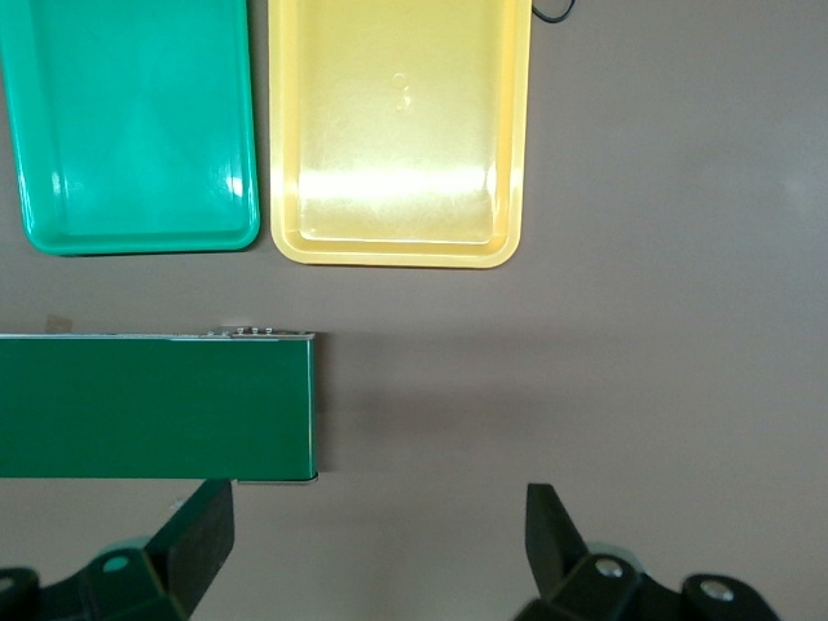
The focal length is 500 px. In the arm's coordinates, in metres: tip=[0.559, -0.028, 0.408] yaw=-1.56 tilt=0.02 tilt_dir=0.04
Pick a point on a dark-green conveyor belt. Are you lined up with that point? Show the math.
Dark-green conveyor belt: pixel (154, 406)
Spot straight below the gripper: (404, 329)
Offset right in the picture ~ -0.257 m
Offset up in the picture ~ -0.068 m
Picture right, in the arm's axes = (cos(yaw), sin(yaw)) = (cos(-1.56), sin(-1.56)) = (0.011, -1.000)
Picture up, in the arm's axes = (-sin(yaw), cos(yaw)) = (1.000, 0.011)
Move = offset right * picture right + offset up * picture up = -0.257 * (0.011, -1.000) + (-0.068) * (1.000, 0.011) = (-0.071, 0.256) m
New position = tip + move = (0.559, -0.028) + (-0.071, 0.256) = (0.488, 0.228) m
Distance to move = sqrt((-0.071)**2 + 0.256**2) = 0.266 m
Lined up (within 0.02 m)? 0.266 >= 0.02, so no
